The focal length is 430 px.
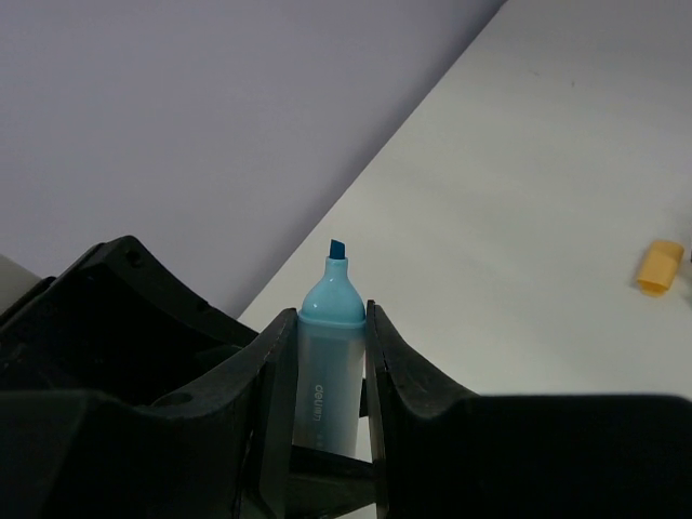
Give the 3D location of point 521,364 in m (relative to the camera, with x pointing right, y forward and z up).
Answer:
(0.154, 0.377, -0.091)

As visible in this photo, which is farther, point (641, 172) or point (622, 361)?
point (641, 172)

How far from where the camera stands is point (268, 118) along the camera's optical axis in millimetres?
516

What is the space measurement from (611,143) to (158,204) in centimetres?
49.2

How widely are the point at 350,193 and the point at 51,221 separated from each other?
1.159ft

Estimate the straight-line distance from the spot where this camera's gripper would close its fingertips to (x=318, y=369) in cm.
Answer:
1.9

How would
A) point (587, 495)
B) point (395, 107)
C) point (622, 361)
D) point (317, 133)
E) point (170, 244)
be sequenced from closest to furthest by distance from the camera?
point (587, 495), point (622, 361), point (170, 244), point (317, 133), point (395, 107)

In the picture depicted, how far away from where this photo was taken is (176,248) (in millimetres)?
529

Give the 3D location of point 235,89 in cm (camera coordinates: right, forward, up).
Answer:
(-12.7, 47.7, 19.5)

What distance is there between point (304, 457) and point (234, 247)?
46.9cm

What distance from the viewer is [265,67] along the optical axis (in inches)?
19.06

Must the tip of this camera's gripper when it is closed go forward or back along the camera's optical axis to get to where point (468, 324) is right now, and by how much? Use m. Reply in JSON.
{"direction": "forward", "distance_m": 0.270}

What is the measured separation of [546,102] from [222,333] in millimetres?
483

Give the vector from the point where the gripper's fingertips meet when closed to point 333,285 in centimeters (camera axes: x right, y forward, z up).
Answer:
(0.1, -1.1, 1.2)

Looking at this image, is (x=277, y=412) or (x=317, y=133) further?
(x=317, y=133)

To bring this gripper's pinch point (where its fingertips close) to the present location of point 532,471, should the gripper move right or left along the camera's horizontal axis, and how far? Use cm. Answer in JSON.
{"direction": "right", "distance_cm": 1.8}

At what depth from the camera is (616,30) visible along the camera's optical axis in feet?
1.605

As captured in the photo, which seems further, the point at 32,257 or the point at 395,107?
the point at 395,107

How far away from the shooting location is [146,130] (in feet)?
1.460

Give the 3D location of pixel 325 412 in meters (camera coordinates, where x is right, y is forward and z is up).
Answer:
(-0.007, 0.142, -0.050)

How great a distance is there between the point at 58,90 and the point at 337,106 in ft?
1.018

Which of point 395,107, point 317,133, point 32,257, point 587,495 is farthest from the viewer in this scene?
point 395,107

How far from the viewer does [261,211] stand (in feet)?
1.879

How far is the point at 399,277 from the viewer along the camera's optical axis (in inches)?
19.25

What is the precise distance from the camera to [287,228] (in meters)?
0.611

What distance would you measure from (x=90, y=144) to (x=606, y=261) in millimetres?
504

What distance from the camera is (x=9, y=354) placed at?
0.112m
